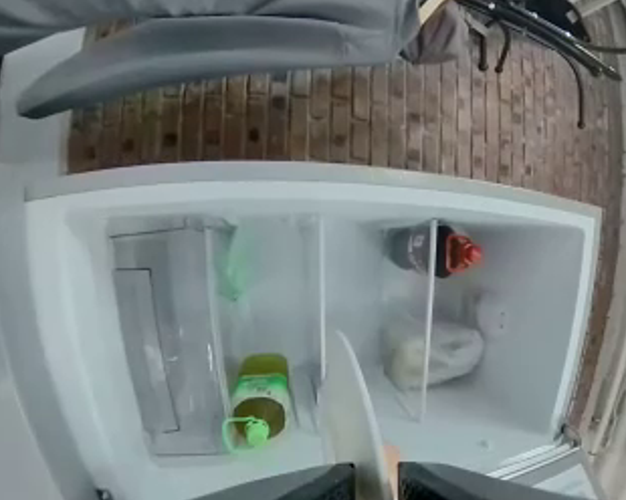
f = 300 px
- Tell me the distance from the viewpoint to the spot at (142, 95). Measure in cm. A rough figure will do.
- about 86 centimeters
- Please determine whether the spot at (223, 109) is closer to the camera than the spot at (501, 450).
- no
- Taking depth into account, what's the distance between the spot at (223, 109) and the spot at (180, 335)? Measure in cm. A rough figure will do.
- about 70 centimeters
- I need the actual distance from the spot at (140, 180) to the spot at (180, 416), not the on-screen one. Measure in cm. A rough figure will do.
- about 35 centimeters
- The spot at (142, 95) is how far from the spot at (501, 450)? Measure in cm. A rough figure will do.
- about 125 centimeters
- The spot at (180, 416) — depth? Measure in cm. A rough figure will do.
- about 43 centimeters
